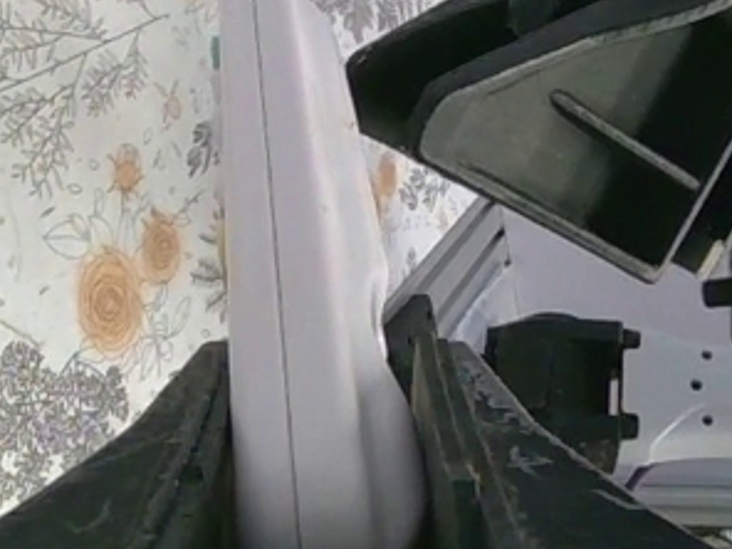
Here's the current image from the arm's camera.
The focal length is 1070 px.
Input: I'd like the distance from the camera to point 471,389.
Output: about 121 mm
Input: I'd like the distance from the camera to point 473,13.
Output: about 215 mm
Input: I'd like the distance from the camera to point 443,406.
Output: about 115 mm
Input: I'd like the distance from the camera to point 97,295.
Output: about 413 mm
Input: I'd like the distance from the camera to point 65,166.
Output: about 398 mm
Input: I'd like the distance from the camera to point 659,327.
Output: about 887 mm
